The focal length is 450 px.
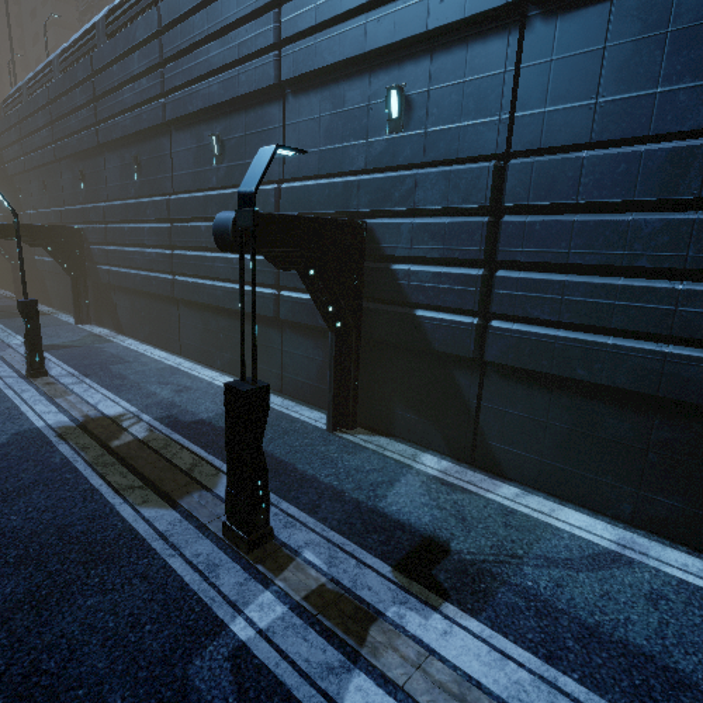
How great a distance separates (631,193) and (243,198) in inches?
221

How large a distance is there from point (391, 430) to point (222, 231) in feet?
19.7

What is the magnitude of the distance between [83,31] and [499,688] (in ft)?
87.2

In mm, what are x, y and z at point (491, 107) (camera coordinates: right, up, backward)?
(2443, 4347, -8232)

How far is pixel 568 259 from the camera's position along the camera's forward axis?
7.63 metres

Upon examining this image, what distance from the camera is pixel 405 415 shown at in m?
10.5

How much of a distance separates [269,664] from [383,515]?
10.6 ft

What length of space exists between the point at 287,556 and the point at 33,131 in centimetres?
2917

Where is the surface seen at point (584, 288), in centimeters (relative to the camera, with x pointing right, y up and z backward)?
(368, 101, -755)

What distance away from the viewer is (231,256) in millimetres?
13577

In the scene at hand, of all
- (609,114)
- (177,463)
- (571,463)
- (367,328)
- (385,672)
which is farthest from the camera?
(367,328)

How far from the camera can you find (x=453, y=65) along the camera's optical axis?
8.55 m

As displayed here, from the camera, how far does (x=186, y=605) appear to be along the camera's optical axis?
547 centimetres

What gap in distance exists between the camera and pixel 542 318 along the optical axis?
8.03m

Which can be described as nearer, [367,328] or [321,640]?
[321,640]

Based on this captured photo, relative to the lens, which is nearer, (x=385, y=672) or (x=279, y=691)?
(x=279, y=691)

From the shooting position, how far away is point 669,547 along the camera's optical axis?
7409 mm

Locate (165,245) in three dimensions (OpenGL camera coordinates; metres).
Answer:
(-6.98, 3.95, -16.17)

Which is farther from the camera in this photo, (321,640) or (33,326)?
(33,326)

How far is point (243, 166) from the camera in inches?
507

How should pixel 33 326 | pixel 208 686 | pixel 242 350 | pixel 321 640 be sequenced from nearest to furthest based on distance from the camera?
1. pixel 208 686
2. pixel 321 640
3. pixel 242 350
4. pixel 33 326

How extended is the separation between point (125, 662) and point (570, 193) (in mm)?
8759

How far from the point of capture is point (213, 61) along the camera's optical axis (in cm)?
1275
